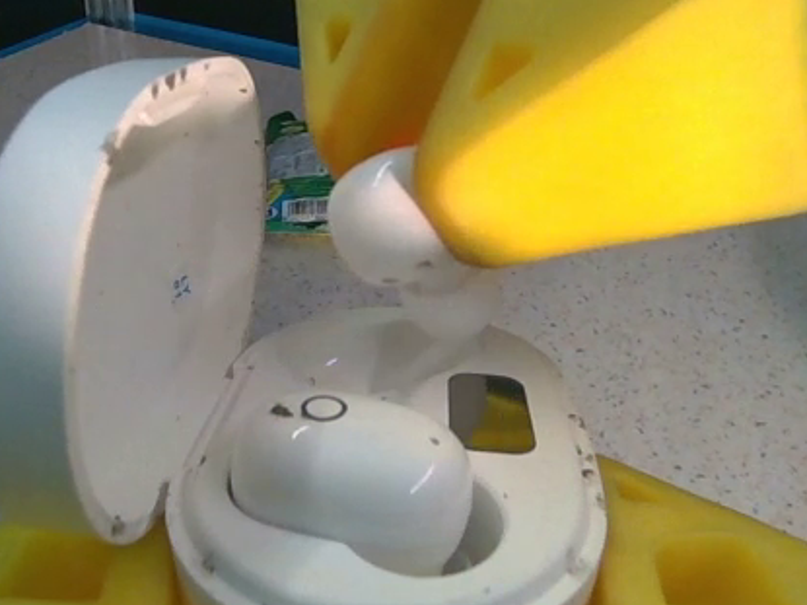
Input: Give me the longest visible dimension of the seated earbud. A rough figure will do.
Output: 2 centimeters
Input: What's the depth to the lid?
1) 3 centimeters 2) 1 centimeter 3) 6 centimeters 4) 12 centimeters
Output: 3
